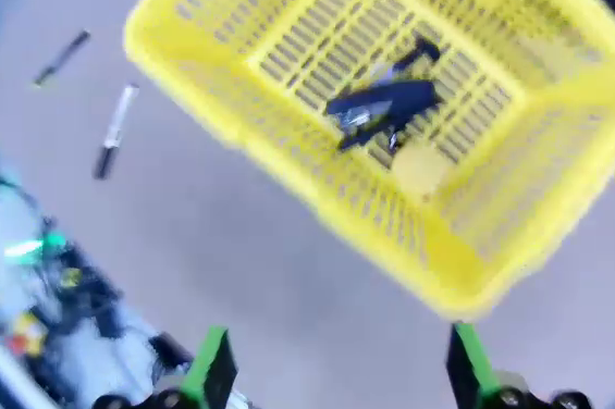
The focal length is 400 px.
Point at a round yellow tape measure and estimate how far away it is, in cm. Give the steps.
Pixel: (419, 169)
Edges: (399, 151), (438, 186)
Size in the image = √((438 - 399)² + (186 - 151)²) = 52 px
Physical size ≈ 5.8 cm
Depth = focal length × physical size / size in the image = 400 × 5.8 / 52 = 44.6 cm
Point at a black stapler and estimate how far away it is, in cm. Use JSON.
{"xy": [381, 106], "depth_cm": 38.5}
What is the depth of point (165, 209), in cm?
47.6
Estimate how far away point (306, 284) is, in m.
0.473
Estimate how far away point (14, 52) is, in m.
0.462
